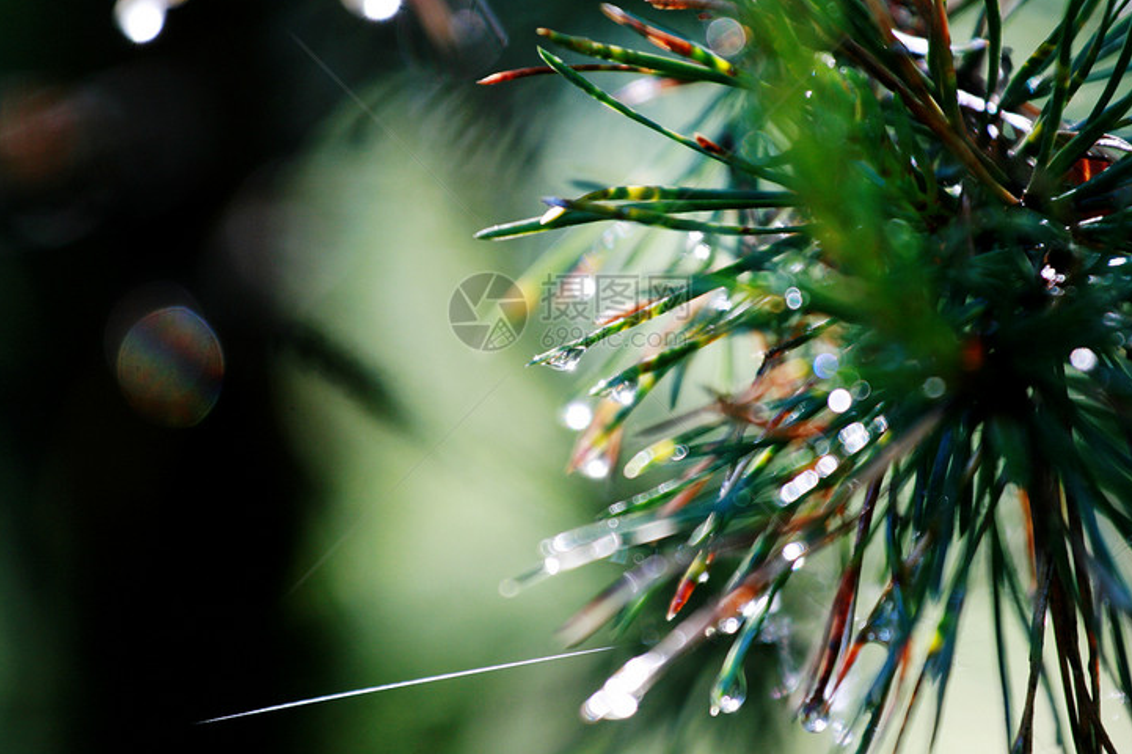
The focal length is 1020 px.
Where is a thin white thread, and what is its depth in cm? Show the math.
Location: (404, 684)
Edge pixels: (197, 724), (611, 646)
Size in the image = √((611 - 197)² + (724 - 646)²) = 421 px
Real size ≈ 5.0 cm
Depth = focal length · real size / size in the image = 1020 · 5.0 / 421 = 12.1 cm
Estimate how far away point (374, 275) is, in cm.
13.1
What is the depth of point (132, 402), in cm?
12.3
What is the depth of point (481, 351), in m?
0.13
